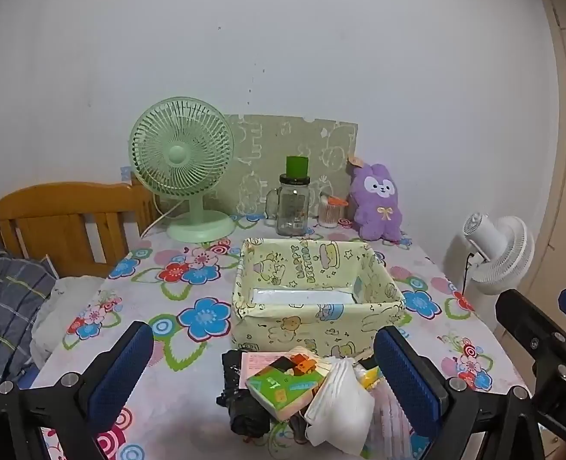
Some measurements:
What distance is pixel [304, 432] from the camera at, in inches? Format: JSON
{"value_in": 8.4}
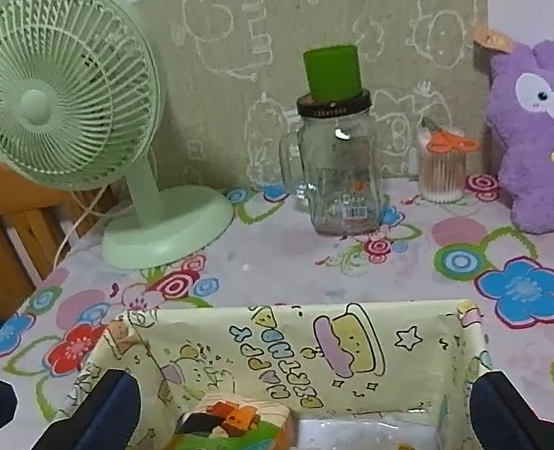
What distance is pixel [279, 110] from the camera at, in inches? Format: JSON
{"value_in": 21.5}
